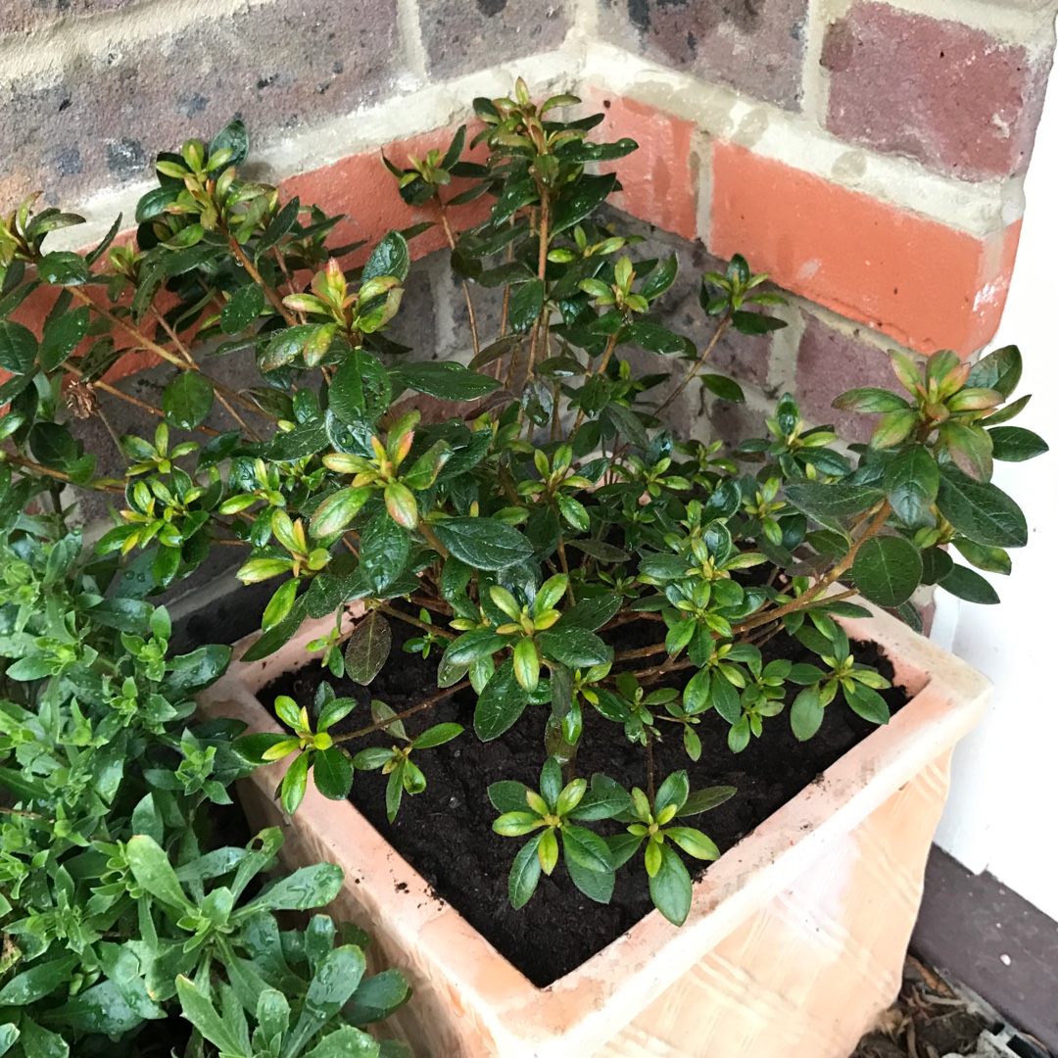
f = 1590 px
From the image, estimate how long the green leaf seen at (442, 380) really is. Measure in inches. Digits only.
2.0
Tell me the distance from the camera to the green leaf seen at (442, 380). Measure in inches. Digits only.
29.1
